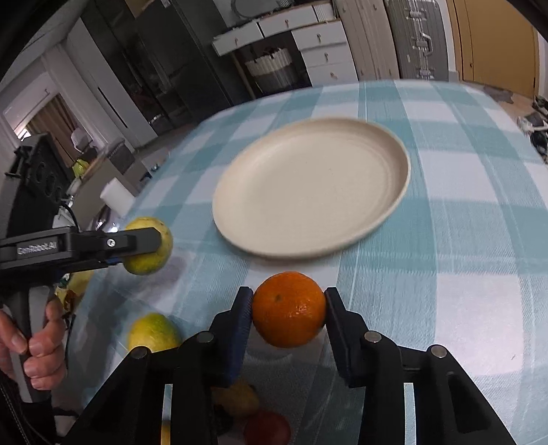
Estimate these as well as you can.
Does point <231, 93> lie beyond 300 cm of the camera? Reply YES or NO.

NO

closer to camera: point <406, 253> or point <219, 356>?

Point <219, 356>

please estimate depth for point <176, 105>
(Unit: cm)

Approx. 201.3 cm

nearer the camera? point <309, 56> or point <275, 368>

Point <275, 368>

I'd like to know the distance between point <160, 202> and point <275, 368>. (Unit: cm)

Approx. 31.1 cm

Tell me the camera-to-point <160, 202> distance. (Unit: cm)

Approx. 33.9 cm

